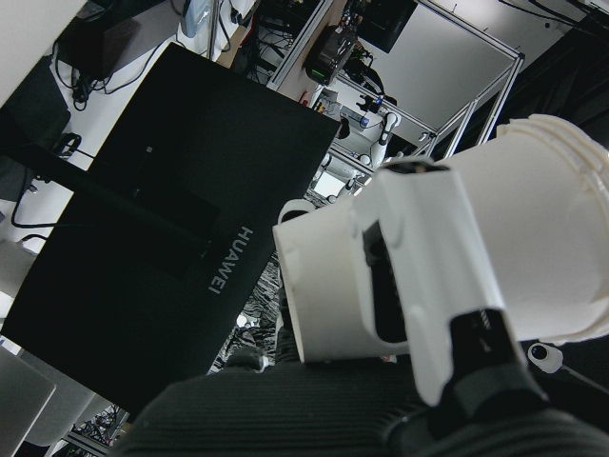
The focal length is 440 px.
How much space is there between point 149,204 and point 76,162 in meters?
0.256

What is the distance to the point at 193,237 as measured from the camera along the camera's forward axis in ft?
1.939

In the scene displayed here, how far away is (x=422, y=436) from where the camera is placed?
81 millimetres

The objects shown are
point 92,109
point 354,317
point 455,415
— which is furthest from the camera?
point 92,109

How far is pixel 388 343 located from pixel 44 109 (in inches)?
26.05

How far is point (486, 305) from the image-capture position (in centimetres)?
8.1

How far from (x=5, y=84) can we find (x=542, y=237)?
536 mm

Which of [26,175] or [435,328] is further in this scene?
[26,175]

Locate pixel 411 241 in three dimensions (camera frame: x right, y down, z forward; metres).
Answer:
(0.022, 0.002, 0.090)

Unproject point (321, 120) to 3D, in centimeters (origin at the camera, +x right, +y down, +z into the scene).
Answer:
(2.4, -17.3, 68.5)

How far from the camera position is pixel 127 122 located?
0.692 metres

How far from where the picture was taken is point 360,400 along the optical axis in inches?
3.93

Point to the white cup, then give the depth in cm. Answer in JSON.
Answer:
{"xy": [514, 238], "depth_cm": 12.1}

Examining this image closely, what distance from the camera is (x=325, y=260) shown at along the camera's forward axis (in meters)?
0.130

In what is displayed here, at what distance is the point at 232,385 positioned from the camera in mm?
103

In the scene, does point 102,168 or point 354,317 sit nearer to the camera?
point 354,317

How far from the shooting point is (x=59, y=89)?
62.5 cm

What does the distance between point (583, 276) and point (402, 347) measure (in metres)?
0.053
